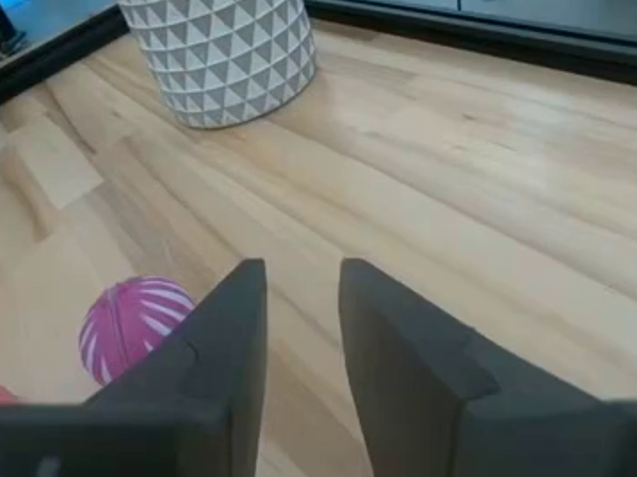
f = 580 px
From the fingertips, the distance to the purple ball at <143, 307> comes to sixteen centimetres.
